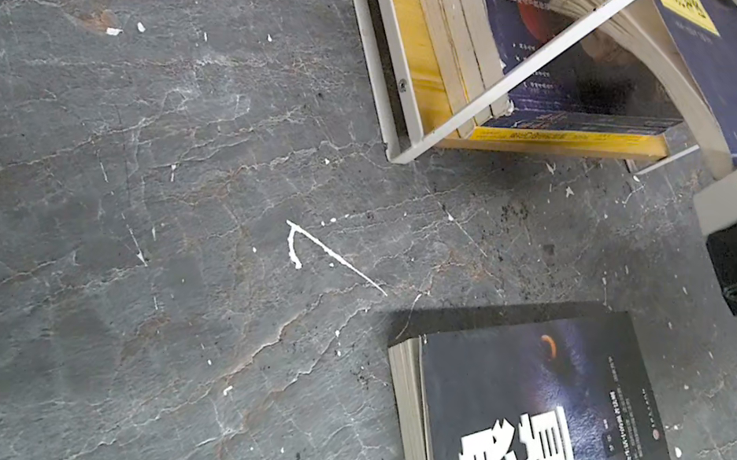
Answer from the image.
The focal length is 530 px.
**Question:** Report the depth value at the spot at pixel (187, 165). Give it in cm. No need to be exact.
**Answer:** 26

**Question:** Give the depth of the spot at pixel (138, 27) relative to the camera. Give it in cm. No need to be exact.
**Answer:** 27

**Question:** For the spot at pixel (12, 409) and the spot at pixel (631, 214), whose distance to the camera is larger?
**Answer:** spot at pixel (631, 214)

